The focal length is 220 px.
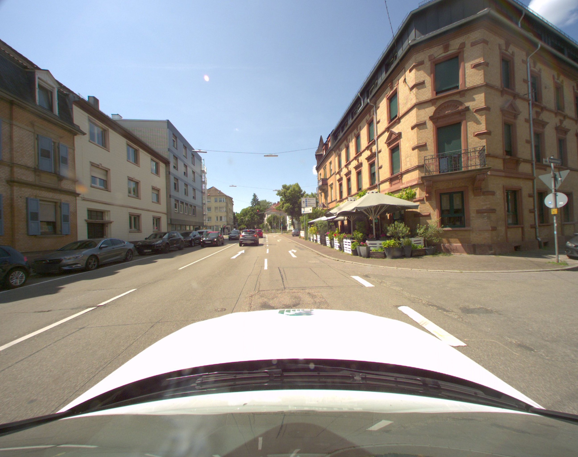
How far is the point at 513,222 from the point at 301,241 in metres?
18.0

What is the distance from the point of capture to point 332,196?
2904 cm

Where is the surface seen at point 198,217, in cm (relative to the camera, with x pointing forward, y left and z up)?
(3611, 1579, 163)

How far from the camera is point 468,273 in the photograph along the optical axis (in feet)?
23.4

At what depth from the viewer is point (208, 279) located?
6.79 metres

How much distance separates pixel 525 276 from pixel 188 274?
1070 cm

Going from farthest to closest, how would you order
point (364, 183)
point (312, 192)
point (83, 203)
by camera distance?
point (312, 192) → point (364, 183) → point (83, 203)

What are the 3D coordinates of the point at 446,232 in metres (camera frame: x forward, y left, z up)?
(11.20, -7.92, -0.28)

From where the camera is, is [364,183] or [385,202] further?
[364,183]

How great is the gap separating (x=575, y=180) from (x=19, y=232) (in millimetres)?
31990

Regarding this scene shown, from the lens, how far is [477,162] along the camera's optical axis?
414 inches

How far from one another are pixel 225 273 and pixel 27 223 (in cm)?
1117

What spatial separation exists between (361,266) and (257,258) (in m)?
5.34

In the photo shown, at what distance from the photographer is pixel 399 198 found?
39.3 feet

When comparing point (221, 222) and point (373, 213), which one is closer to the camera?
point (373, 213)

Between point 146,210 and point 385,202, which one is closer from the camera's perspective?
point 385,202

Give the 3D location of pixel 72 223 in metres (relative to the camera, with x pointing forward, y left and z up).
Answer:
(12.97, 13.25, 0.22)

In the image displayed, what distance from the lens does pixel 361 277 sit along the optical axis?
6.82m

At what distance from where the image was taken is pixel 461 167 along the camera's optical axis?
10.00 meters

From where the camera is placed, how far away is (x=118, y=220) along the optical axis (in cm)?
1709

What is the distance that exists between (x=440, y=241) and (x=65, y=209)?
21016 mm

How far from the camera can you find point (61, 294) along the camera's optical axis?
5613 mm

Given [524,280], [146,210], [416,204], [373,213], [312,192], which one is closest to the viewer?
[524,280]
